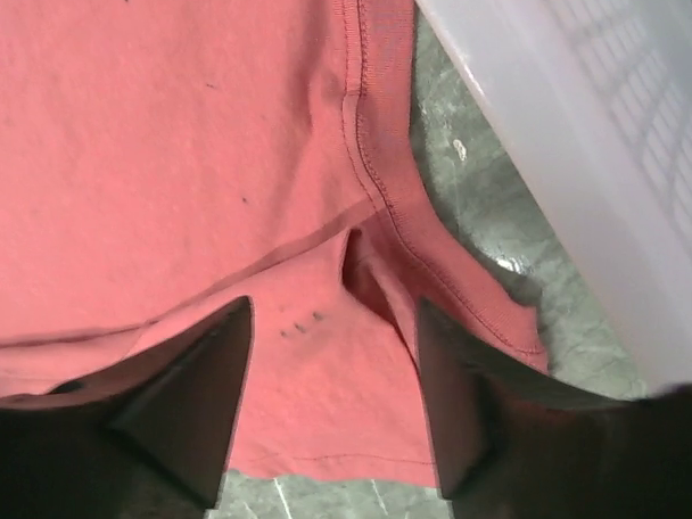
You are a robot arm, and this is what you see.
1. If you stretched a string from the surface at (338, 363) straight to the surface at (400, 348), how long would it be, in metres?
0.038
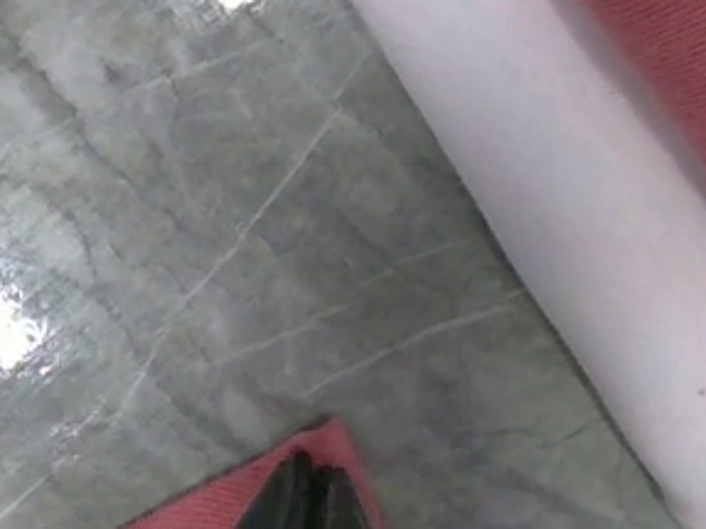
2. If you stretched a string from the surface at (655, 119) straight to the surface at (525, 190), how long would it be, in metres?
0.018
